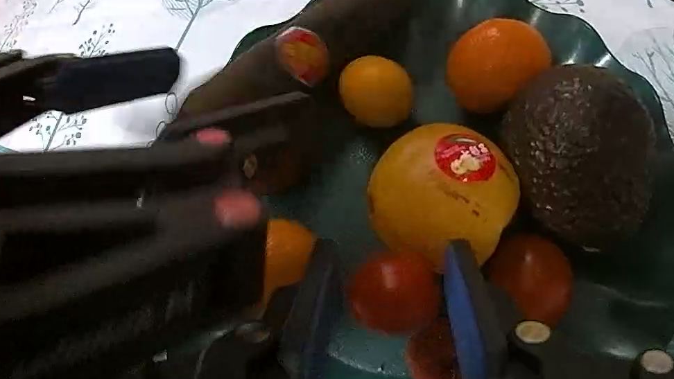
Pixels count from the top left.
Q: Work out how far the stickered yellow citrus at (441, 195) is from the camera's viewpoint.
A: Somewhere near 12.5 cm.
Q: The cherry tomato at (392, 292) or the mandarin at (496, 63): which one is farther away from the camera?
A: I'd go with the mandarin.
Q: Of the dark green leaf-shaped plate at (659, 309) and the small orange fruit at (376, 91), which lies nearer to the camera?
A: The dark green leaf-shaped plate, it seems.
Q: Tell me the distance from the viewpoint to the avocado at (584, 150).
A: About 12.8 cm from the camera.
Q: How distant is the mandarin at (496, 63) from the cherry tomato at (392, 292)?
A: About 9.9 cm apart.
